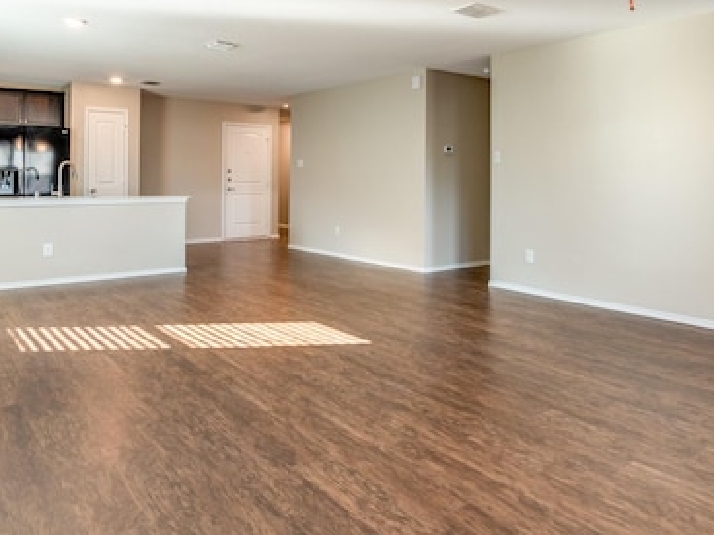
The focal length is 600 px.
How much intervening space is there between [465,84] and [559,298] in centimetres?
315

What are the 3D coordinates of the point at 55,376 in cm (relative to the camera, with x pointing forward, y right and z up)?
(372, -165, -59)

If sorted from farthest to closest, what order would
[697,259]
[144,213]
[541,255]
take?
[144,213]
[541,255]
[697,259]

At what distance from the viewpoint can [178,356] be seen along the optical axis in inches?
159

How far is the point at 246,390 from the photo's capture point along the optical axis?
3.38 meters

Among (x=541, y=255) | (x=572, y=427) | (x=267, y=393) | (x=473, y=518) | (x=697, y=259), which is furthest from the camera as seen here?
(x=541, y=255)

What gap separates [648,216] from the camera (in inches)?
185

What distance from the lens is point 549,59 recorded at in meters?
5.36

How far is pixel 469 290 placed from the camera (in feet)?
19.8

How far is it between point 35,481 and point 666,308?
4296 mm

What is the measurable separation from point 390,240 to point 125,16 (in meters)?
3.93

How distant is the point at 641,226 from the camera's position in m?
4.76

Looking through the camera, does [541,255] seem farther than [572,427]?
Yes

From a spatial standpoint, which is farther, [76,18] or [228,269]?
[228,269]

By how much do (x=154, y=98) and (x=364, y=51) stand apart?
5.03 metres

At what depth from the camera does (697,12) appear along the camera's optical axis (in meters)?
4.13

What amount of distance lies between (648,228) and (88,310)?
15.5 feet

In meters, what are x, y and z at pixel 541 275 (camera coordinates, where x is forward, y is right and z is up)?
(5.70, 1.82, -0.07)

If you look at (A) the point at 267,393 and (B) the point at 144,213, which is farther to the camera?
(B) the point at 144,213

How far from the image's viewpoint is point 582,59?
5.06 m

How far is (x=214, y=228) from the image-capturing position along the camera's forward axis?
413 inches

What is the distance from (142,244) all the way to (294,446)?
5114 mm

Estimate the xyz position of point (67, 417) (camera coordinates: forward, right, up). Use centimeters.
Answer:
(310, -132, -68)
